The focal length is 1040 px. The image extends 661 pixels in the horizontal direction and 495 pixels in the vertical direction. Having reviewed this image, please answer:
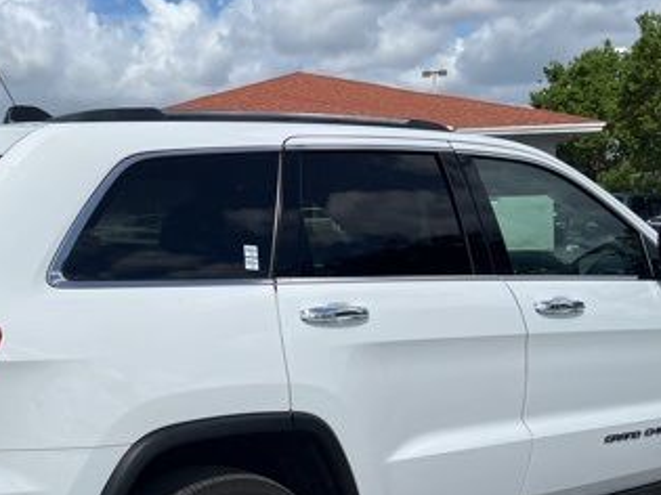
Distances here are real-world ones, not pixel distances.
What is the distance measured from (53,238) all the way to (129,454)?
62 cm

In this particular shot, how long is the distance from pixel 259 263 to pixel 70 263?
0.62m

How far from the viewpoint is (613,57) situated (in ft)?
164

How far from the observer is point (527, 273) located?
3972 mm

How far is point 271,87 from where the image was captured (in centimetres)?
2244

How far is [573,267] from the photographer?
4252 millimetres

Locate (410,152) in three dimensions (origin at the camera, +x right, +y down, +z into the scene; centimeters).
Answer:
(28, -33, 379)

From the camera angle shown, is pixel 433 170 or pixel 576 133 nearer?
pixel 433 170

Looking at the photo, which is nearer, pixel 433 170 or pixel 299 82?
pixel 433 170

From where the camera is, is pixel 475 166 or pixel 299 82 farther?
pixel 299 82

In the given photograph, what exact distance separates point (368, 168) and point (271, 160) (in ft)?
1.33

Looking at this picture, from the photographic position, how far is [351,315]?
325 centimetres

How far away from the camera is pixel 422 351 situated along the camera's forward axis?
3.44 m

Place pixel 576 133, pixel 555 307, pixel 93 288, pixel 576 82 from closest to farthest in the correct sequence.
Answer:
pixel 93 288, pixel 555 307, pixel 576 133, pixel 576 82

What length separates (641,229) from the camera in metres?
4.48

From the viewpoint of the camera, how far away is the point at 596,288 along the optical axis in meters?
4.18

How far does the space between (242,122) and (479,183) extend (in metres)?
1.00

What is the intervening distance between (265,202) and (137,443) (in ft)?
3.01

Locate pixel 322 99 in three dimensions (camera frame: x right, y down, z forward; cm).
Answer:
(-20, -292, 2120)

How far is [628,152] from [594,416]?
36704 millimetres

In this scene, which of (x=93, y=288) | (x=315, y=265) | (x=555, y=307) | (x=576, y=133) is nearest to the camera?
(x=93, y=288)

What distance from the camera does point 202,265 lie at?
3053mm

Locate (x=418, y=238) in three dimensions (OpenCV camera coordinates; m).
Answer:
(0.30, -0.03, 3.64)
